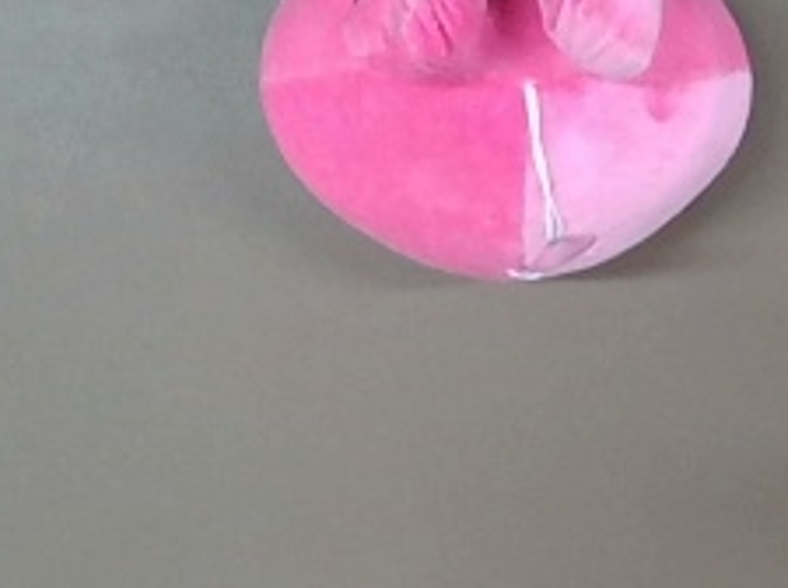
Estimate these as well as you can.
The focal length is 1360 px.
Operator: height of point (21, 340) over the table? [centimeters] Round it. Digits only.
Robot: 0
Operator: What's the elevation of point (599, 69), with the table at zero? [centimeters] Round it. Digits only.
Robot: 15
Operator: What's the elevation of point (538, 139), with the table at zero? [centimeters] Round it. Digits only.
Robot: 13
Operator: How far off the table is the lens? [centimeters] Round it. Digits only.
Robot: 62
